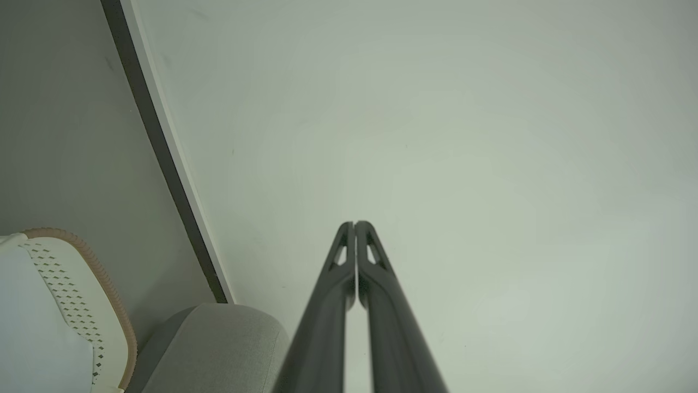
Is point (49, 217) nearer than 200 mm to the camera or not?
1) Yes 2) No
2) No
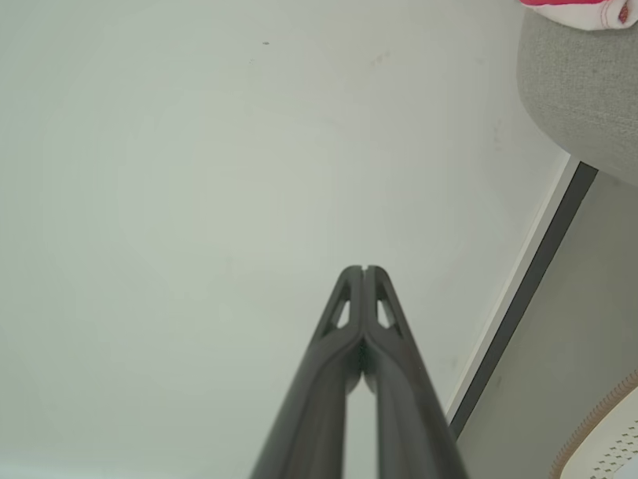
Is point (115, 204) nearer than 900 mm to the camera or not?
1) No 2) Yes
2) Yes
